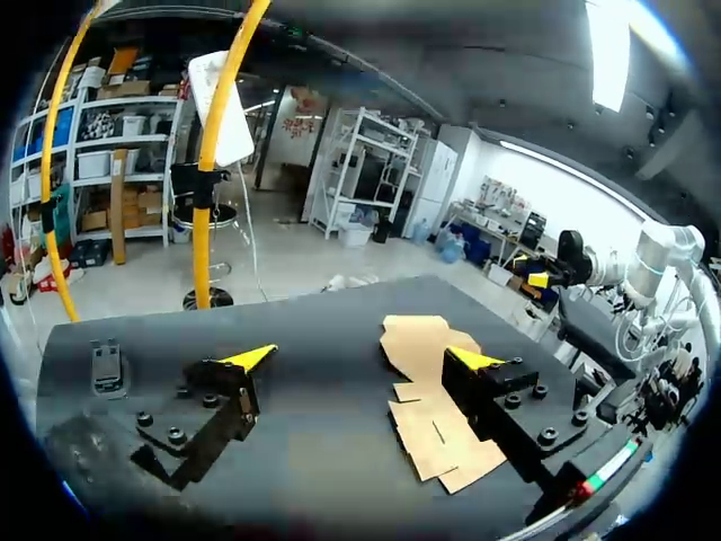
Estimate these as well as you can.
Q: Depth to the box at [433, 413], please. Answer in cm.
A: Approx. 31.6 centimetres.
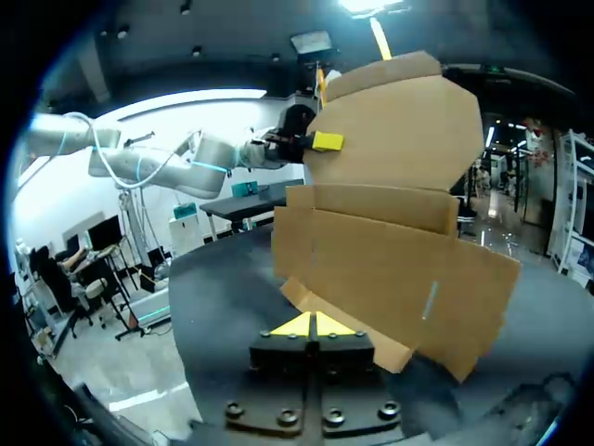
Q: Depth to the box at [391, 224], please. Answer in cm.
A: Approx. 19.3 centimetres.
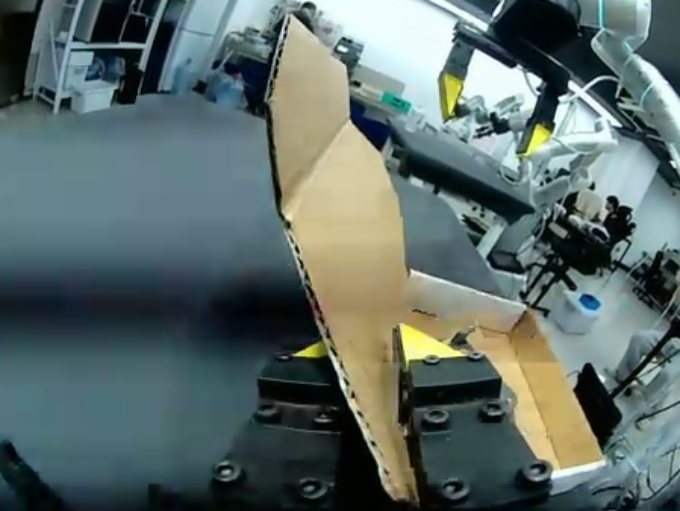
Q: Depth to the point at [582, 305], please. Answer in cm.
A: Approx. 197.5 centimetres.
